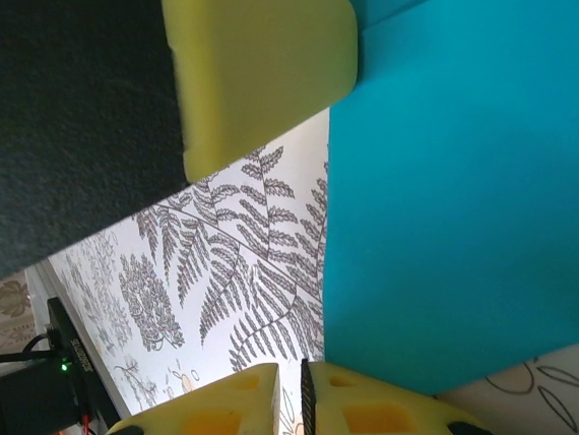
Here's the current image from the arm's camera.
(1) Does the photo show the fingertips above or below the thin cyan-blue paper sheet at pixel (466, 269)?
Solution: below
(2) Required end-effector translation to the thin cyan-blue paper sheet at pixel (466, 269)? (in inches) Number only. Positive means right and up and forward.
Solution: (1.1, 1.5, -0.5)
